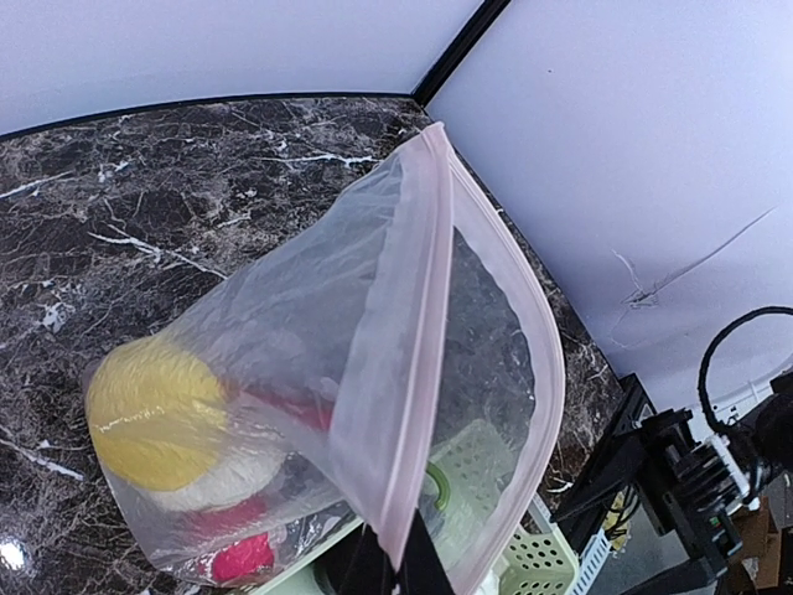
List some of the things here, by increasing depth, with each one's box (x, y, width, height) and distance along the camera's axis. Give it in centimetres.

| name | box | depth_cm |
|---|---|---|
| pink object | [190, 495, 76, 41] | 22.7 |
| pink object | [211, 533, 64, 51] | 24.1 |

